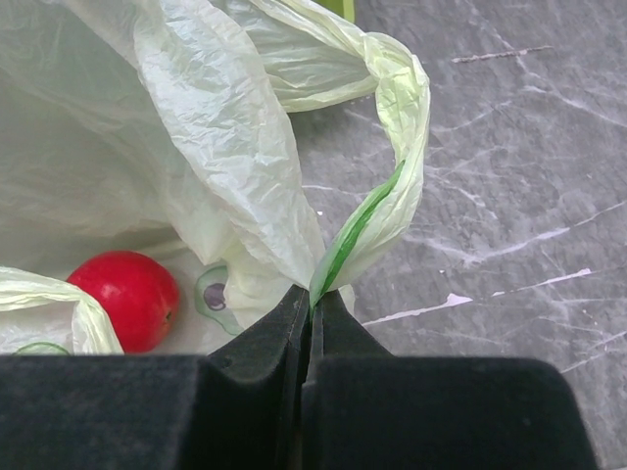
Depth-wise, of the spot at pixel (322, 277) and the spot at pixel (561, 120), the nearer is the spot at pixel (322, 277).
The spot at pixel (289, 175) lies at roughly 5.8 inches from the camera.
Of the spot at pixel (605, 232) and the spot at pixel (299, 59), the one farther from the camera is the spot at pixel (605, 232).
Judging by eye, the spot at pixel (303, 61) is 6.4 inches from the camera.
The camera depth at the spot at pixel (618, 77) is 15.8 inches.
The Euclidean distance from the spot at pixel (322, 277) to the spot at pixel (561, 120) measures 15.0 inches.
